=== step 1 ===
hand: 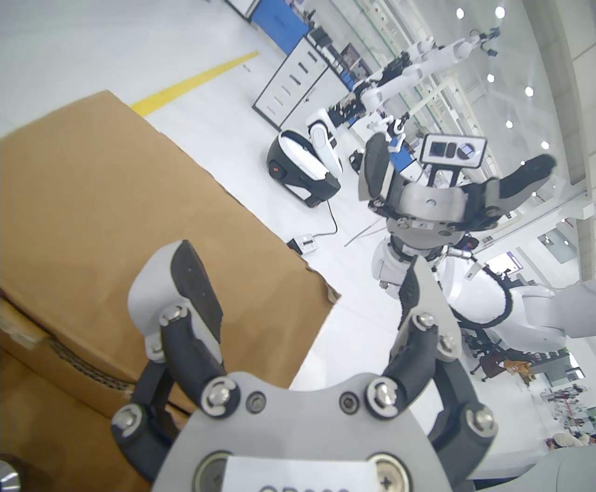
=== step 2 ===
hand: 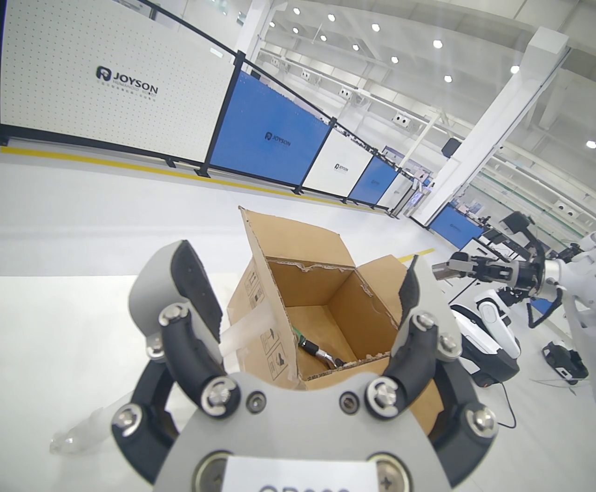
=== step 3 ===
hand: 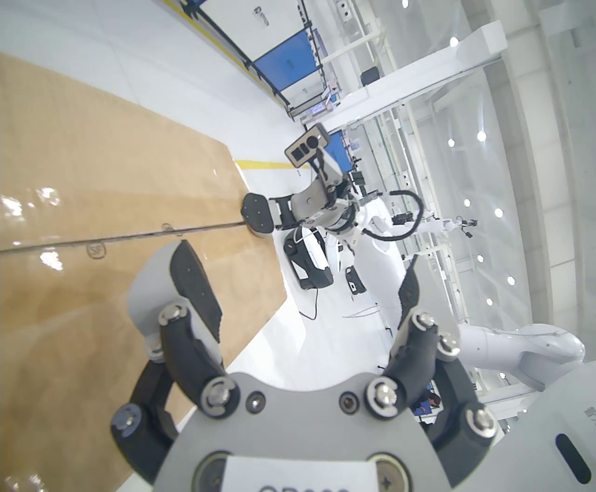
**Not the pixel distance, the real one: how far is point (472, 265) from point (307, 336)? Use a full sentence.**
Between point (472, 265) and point (307, 336), the distance is 7.31 m.

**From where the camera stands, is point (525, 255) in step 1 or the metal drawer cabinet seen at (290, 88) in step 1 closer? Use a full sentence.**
Between point (525, 255) in step 1 and the metal drawer cabinet seen at (290, 88) in step 1, the one closer to the camera is the metal drawer cabinet seen at (290, 88) in step 1.

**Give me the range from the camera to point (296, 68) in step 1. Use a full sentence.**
Measured from the camera, point (296, 68) in step 1 is 2.18 m away.

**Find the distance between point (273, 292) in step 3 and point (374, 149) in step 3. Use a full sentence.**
From point (273, 292) in step 3 to point (374, 149) in step 3 it is 9.50 m.

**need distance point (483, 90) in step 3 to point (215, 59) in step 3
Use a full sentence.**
A straight line from point (483, 90) in step 3 to point (215, 59) in step 3 would be 6.71 m long.

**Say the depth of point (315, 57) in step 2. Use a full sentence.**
The z-distance from the camera to point (315, 57) in step 2 is 8.00 m.

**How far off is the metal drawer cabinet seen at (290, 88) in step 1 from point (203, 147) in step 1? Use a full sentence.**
distance from point (203, 147) in step 1 to the metal drawer cabinet seen at (290, 88) in step 1 is roughly 1.37 m

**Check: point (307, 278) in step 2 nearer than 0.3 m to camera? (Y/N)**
N

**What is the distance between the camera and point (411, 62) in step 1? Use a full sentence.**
The depth of point (411, 62) in step 1 is 1.48 m.

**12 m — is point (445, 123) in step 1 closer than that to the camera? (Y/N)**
Y

